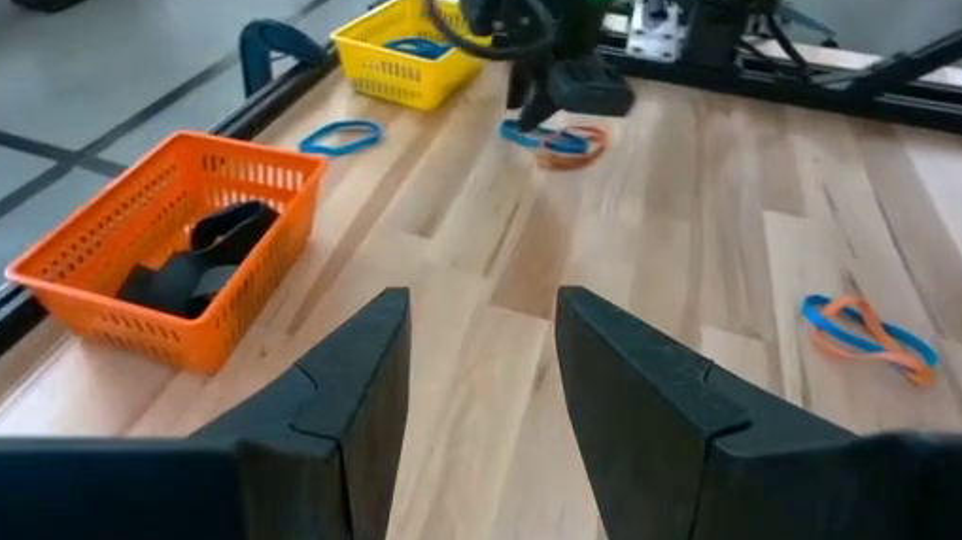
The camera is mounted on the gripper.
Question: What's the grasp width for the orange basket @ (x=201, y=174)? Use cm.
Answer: That'd be about 11.8 centimetres.

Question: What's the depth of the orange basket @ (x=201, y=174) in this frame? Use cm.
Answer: 42.1 centimetres from the camera.

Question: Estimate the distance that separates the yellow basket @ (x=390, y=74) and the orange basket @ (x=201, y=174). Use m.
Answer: Approximately 0.205 metres.

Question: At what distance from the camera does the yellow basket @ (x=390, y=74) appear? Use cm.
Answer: 55.4 centimetres.

